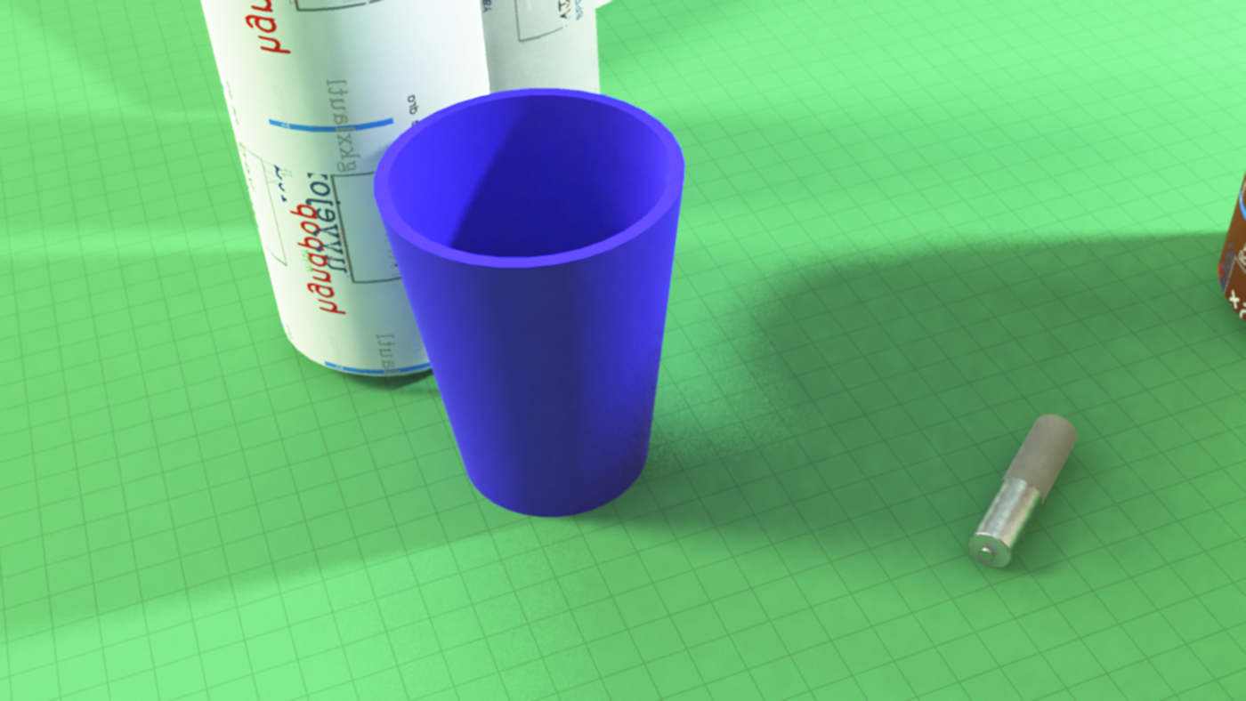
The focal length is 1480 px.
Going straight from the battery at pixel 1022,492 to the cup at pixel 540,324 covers 119 mm.
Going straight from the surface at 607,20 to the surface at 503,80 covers 131 mm.
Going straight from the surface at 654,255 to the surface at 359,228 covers 83 mm.
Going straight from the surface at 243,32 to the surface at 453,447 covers 112 mm.
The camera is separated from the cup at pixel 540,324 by 300 mm.
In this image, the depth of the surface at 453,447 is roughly 369 mm.
